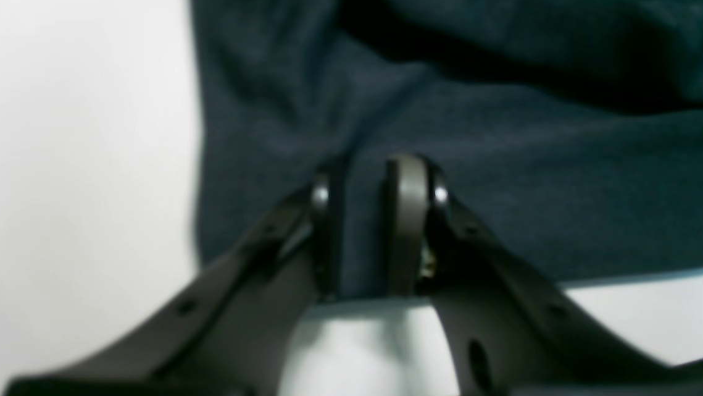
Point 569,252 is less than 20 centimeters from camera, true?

yes

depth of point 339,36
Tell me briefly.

Somewhere near 12.9 centimeters.

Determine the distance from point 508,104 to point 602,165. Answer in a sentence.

They're about 4.6 centimeters apart.

